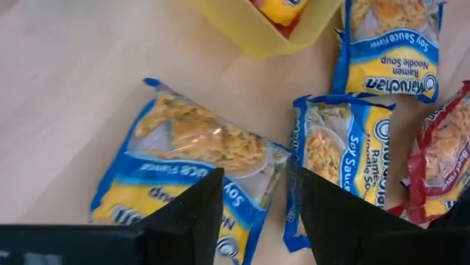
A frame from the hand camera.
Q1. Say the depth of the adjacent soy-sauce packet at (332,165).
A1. ~8.6 inches

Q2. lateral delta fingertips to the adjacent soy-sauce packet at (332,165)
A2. Right by 3.1 inches

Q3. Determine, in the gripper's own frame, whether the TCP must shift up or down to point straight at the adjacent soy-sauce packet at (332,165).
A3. Down

